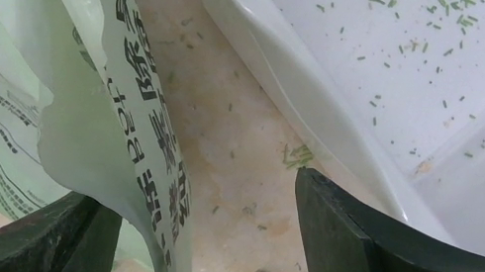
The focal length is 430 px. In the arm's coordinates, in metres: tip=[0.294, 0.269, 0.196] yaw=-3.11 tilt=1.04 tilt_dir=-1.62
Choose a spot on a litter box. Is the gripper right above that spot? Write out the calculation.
Litter box: at (475, 127)
Going straight down, the gripper lands at: (189, 181)
Offset right in the image ≈ 0.241 m
Offset up in the image ≈ 0.046 m
Image right, in the arm's axes = (cos(yaw), sin(yaw)) = (cos(-3.11), sin(-3.11)) = (-1.000, -0.032)
Image up, in the arm's axes = (-sin(yaw), cos(yaw)) = (0.032, -1.000)
Move = offset right × image right + offset up × image up = 0.241 × (-1.000, -0.032) + 0.046 × (0.032, -1.000) = (-0.240, -0.054) m
Target = tip + move = (0.294, 0.269) + (-0.240, -0.054) = (0.054, 0.215) m
Distance to move = √((-0.240)² + (-0.054)²) = 0.246 m
Lined up (within 0.02 m)? 0.246 ≥ 0.02, so no
